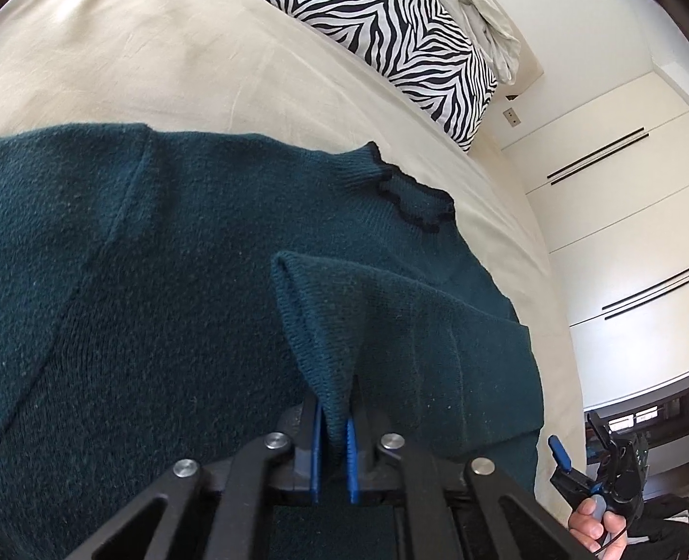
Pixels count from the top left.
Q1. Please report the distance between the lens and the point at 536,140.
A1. The point at 536,140 sits about 1724 mm away.

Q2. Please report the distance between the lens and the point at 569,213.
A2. The point at 569,213 sits about 1502 mm away.

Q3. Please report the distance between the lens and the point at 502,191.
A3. The point at 502,191 sits about 681 mm away.

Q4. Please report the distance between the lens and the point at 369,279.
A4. The point at 369,279 sits about 153 mm away.

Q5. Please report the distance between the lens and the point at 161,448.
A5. The point at 161,448 sits about 69 mm away.

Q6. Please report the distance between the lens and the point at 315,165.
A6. The point at 315,165 sits about 168 mm away.

